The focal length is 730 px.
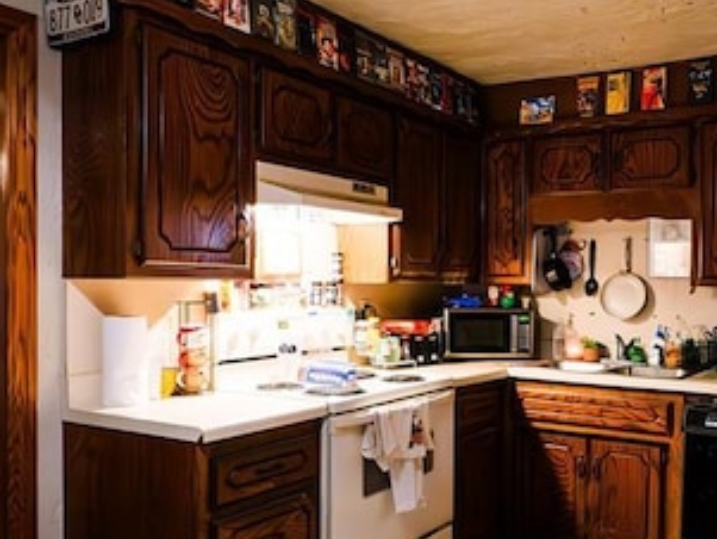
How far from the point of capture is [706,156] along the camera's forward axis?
331 centimetres

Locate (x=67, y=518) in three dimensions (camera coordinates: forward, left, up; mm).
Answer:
(2490, 924, -815)

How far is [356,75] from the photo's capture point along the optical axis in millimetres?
3196

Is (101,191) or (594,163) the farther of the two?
(594,163)

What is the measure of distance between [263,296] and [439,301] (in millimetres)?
1395

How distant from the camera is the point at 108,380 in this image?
2518 millimetres

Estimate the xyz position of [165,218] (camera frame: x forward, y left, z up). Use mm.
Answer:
(2435, 589, 155)

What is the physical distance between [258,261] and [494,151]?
1.59 metres

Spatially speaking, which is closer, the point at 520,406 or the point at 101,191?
the point at 101,191

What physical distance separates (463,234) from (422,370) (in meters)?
0.87

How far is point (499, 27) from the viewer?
316 cm

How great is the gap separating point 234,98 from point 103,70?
0.42 meters

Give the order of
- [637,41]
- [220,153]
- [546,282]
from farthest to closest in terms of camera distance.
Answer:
1. [546,282]
2. [637,41]
3. [220,153]

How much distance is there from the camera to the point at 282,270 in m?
3.29

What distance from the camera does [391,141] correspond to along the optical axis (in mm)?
3450

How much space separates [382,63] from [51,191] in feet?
5.05

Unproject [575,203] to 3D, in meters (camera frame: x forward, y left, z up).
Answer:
(3.74, -1.15, 0.34)

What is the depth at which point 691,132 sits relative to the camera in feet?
11.1

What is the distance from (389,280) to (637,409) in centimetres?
133

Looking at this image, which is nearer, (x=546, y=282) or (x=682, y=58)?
(x=682, y=58)

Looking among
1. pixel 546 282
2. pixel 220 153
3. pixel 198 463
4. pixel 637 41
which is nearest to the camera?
pixel 198 463

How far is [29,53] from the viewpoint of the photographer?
2.45m

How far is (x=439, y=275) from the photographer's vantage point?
3.81 meters
